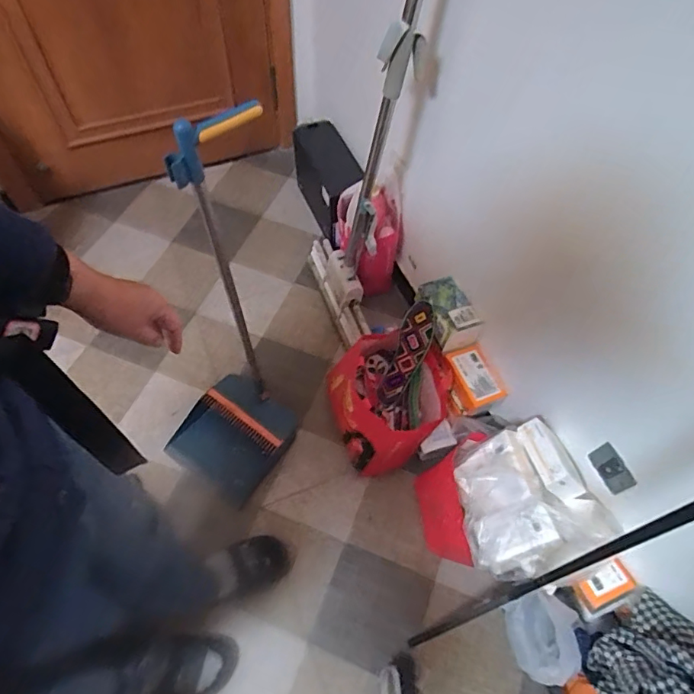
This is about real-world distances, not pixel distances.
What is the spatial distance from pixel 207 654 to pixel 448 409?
2.446 feet

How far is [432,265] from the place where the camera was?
139.5cm

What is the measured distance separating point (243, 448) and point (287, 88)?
1196mm

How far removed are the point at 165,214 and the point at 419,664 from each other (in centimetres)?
147.7

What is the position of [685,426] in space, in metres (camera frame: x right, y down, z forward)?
(0.537, 0.126, 0.815)

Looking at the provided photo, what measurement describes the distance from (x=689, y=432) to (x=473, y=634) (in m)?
0.590

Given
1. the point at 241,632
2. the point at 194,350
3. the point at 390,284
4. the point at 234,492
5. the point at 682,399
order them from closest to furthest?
the point at 682,399
the point at 241,632
the point at 234,492
the point at 194,350
the point at 390,284

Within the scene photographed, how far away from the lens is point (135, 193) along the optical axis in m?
1.708

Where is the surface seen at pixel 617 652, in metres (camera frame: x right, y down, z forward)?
(0.450, 0.509, 0.857)

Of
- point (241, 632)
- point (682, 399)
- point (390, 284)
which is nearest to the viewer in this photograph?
point (682, 399)

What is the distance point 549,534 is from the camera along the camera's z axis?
2.927ft

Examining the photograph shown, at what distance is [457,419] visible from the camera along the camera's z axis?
1208mm

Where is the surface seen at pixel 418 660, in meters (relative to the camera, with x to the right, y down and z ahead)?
(0.145, 0.637, 1.044)

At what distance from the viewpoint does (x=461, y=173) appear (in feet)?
3.711

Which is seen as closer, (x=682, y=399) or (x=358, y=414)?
(x=682, y=399)

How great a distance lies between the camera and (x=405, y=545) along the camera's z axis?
1160 millimetres

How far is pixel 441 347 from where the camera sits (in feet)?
4.027

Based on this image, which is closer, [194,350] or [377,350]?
[377,350]

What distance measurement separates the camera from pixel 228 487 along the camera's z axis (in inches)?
48.88

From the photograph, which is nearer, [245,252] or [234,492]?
[234,492]

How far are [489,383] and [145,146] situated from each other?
1.323 metres

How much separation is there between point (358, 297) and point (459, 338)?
0.313 metres

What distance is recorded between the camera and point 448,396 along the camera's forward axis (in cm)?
125.1
